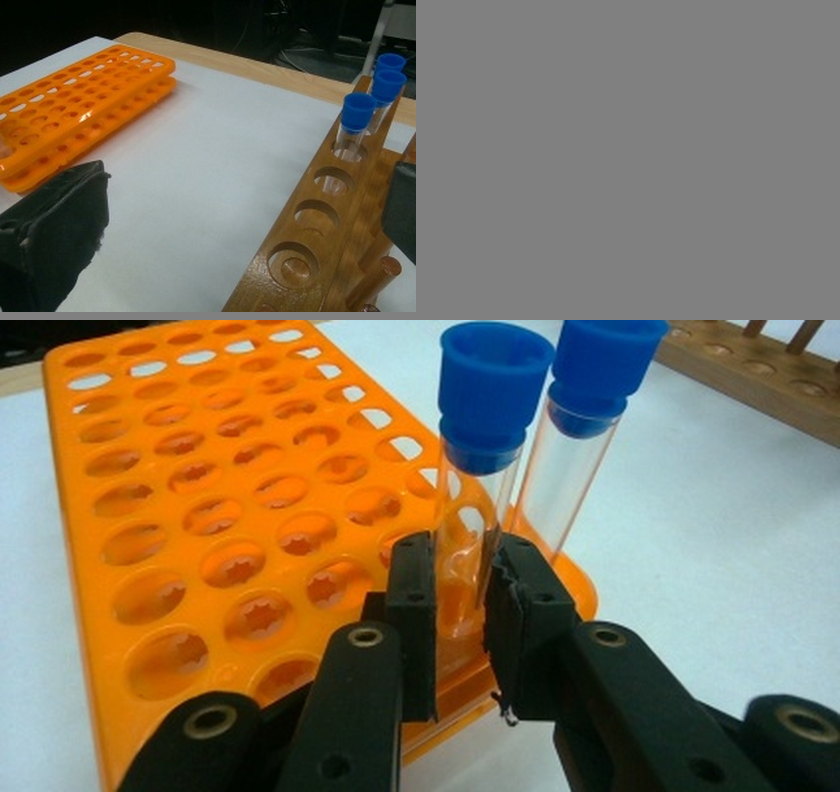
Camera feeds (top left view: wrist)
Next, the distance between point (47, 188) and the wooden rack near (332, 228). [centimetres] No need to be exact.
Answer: Somewhere around 13 cm.
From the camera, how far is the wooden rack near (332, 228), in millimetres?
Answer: 145 mm.
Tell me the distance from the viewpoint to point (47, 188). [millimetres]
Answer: About 69 mm.
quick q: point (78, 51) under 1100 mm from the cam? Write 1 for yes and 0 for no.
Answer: 1
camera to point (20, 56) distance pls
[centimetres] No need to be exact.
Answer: Somewhere near 104 cm.
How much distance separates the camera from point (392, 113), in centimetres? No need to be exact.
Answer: Point (392, 113) sits about 20 cm away.
